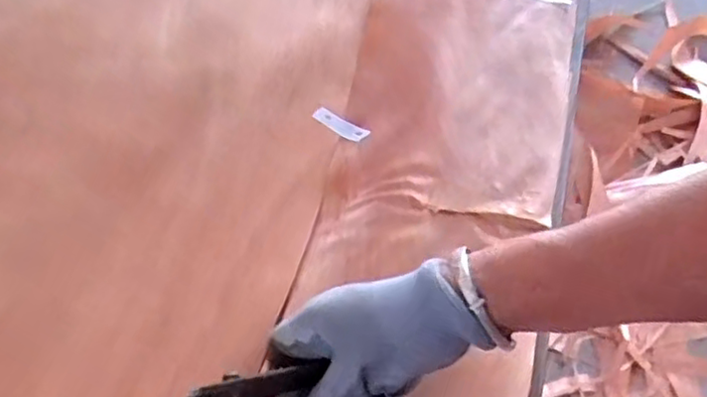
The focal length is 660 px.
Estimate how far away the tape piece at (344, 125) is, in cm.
51.9
